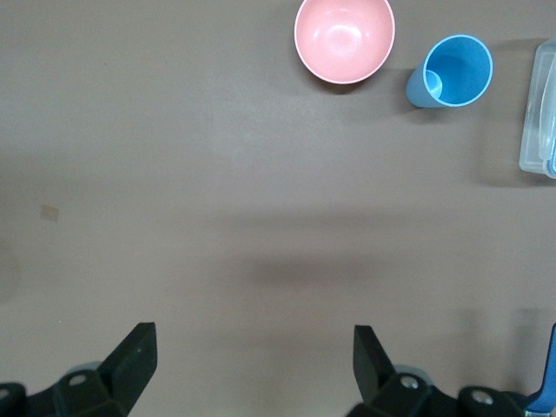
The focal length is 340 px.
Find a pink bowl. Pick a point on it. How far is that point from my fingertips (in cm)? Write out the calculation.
Where the fingertips would meet: at (258, 332), depth ≈ 16.4 cm
Pink bowl: at (344, 39), depth ≈ 48.8 cm
Ahead = object depth - fingertip depth = 48.8 - 16.4 = 32.4 cm
Right of the fingertips ≈ 10.5 cm
Down from the fingertips ≈ -30.9 cm
Straight-line distance = sqrt(ahead^2 + right^2 + down^2) = sqrt(32.4^2 + 10.5^2 + (-30.9)^2) = 46.0 cm
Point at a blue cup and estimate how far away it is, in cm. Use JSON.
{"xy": [455, 72], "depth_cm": 46.3}
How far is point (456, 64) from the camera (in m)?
0.451
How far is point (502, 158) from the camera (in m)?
0.521
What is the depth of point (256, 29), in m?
0.503
